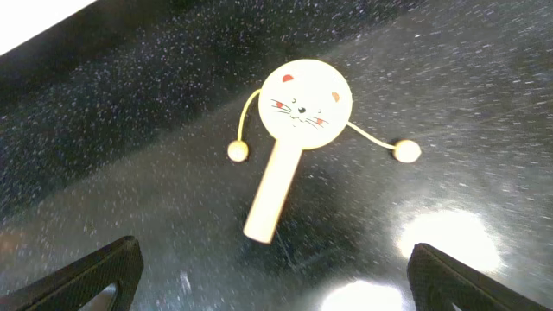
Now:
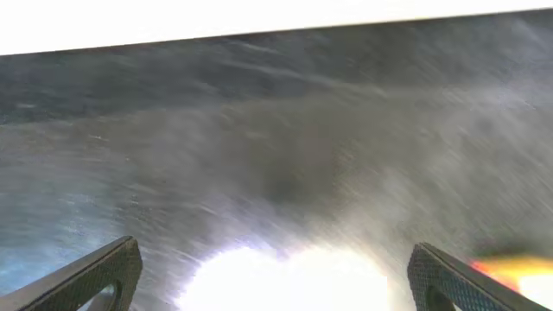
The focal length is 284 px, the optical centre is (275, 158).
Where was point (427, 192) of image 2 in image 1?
out of view
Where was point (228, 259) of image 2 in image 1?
out of view
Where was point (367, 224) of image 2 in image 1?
out of view
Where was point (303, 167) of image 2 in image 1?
out of view
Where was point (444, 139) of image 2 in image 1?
out of view
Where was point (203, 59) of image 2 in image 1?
out of view
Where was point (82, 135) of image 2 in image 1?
[414, 27]
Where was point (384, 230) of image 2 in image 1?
out of view
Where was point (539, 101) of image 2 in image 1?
out of view
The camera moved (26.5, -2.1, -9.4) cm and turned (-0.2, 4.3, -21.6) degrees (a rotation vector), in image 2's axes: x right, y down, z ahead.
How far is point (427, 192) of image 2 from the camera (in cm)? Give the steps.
Match in image 1: out of view, so can't triangulate
Estimated depth ~ 24.7 cm
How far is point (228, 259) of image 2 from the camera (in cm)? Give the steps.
Match in image 1: out of view, so can't triangulate
Estimated depth ~ 24.3 cm
